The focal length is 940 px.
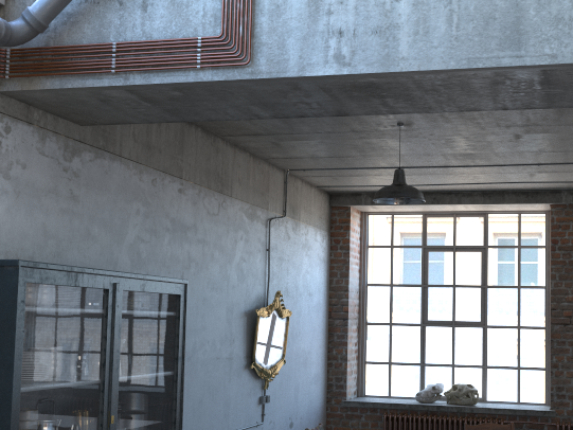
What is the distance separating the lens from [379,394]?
1435cm

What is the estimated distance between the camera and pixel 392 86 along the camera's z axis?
572 cm

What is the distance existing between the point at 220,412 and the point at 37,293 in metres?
4.60

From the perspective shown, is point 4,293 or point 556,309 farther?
point 556,309

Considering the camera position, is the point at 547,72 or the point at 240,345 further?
the point at 240,345

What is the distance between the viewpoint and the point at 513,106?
614cm

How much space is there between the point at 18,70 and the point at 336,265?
841cm

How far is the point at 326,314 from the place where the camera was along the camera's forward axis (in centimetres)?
1385

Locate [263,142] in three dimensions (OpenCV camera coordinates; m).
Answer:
(-0.25, -0.78, 10.20)

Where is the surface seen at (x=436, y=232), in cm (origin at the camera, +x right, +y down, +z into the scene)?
(232, 27, 1437)

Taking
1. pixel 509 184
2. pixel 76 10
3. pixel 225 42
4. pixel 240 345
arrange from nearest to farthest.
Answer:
pixel 225 42 < pixel 76 10 < pixel 240 345 < pixel 509 184

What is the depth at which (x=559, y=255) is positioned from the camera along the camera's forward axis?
13.0 meters

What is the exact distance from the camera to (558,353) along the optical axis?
1288 centimetres

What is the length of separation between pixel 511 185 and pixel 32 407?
8.71 meters

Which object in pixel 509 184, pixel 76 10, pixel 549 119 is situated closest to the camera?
pixel 76 10

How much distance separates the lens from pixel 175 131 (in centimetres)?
885

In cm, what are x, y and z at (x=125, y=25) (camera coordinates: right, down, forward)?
(-101, -119, 596)

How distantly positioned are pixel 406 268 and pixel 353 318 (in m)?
1.16

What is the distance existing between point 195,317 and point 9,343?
397 cm

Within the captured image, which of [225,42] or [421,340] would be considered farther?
[421,340]

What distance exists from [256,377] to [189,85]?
5742 mm

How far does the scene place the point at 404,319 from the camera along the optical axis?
14376 millimetres

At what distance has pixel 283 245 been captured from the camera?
469 inches
